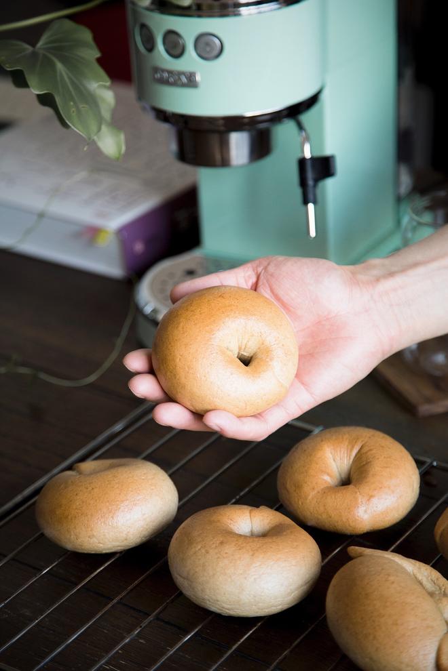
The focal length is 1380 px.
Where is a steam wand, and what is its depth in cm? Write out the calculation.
Pixel: (312, 175)
Endpoints: (297, 116), (313, 237)
Apparent size = √((313 - 297)² + (237 - 116)²) = 122 px
True size ≈ 9.7 cm
Depth = focal length × true size / apparent size = 1380 × 9.7 / 122 = 109.7 cm
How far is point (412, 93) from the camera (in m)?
1.263
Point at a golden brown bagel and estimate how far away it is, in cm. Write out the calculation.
Pixel: (243, 560)
Endpoints: (168, 553), (319, 568)
Apparent size = √((319 - 168)² + (568 - 553)²) = 152 px
True size ≈ 9.7 cm
Depth = focal length × true size / apparent size = 1380 × 9.7 / 152 = 88.1 cm
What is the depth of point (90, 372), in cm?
119.4
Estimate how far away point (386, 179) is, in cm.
126.5
